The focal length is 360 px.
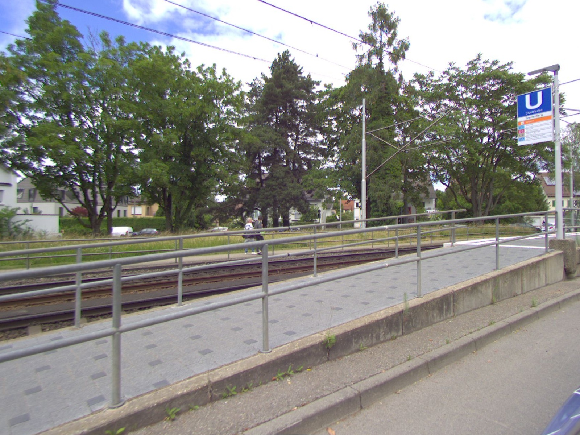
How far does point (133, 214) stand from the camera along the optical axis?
70285 millimetres

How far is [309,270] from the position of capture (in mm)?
11452

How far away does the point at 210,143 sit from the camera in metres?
28.6

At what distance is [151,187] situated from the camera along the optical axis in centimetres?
2793

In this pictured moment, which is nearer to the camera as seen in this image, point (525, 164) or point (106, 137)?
point (106, 137)

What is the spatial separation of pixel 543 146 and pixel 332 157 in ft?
63.4

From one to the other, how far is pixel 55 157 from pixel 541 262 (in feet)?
68.3

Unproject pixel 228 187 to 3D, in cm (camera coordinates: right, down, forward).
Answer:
(-560, -264, 3286)

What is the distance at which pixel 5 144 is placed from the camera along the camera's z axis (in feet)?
63.9

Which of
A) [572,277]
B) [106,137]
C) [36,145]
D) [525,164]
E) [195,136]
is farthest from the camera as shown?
[525,164]

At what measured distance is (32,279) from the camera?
9.59 m

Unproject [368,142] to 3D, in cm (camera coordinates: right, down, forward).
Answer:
(608, -559, 2760)

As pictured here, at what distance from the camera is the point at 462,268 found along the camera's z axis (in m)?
6.07

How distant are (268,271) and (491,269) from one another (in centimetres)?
668

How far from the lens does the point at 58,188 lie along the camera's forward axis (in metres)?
21.6

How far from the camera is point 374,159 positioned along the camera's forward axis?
1123 inches

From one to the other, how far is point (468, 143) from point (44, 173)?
30.4m

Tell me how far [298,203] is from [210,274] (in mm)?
21634

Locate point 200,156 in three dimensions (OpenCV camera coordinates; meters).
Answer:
(-6.10, -4.01, 24.59)

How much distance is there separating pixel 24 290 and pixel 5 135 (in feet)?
48.1

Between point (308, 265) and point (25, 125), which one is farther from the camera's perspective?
point (25, 125)

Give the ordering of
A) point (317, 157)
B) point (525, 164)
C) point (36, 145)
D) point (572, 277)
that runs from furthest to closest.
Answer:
point (317, 157) > point (525, 164) > point (36, 145) > point (572, 277)

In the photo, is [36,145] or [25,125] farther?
[25,125]
